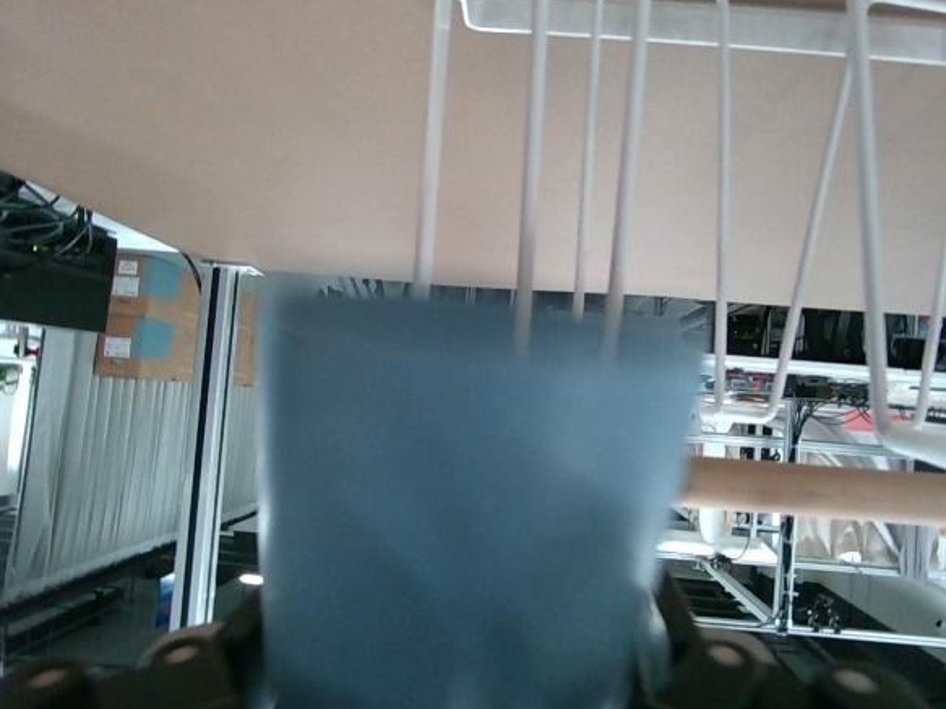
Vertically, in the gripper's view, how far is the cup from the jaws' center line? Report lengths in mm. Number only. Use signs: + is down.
-47
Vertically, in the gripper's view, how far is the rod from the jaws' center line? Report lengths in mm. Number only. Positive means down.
-30
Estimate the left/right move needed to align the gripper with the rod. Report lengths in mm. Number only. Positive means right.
+94
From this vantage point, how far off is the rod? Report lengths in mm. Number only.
157
